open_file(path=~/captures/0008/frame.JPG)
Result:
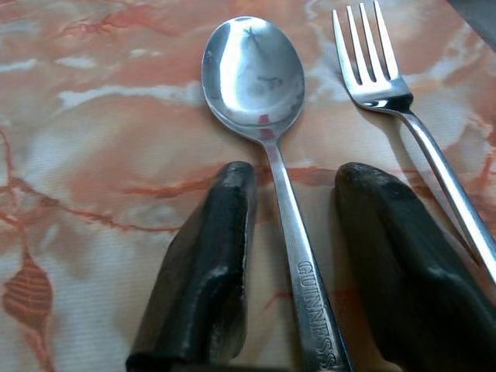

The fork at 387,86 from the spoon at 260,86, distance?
5.2 centimetres
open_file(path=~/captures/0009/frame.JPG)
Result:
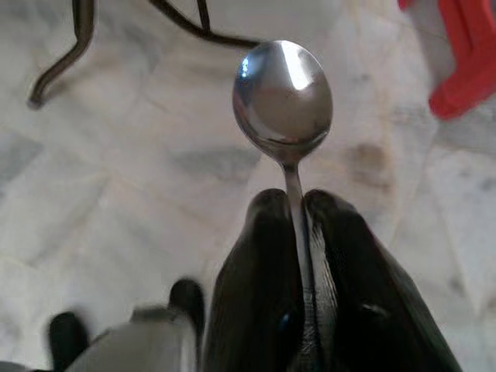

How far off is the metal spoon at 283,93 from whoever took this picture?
11.3 centimetres
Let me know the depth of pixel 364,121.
72.7 centimetres
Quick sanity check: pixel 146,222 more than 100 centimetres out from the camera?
No
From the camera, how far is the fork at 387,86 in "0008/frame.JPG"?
12.4 centimetres
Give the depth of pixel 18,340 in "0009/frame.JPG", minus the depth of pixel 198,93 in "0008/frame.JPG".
48.8 centimetres
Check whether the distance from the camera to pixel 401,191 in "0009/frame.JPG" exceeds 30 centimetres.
Yes
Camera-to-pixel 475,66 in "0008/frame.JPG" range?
12.7 centimetres
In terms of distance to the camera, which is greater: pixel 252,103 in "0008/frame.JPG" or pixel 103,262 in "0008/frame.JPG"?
Pixel 252,103 in "0008/frame.JPG"
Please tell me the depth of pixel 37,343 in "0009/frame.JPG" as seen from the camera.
62.4 centimetres
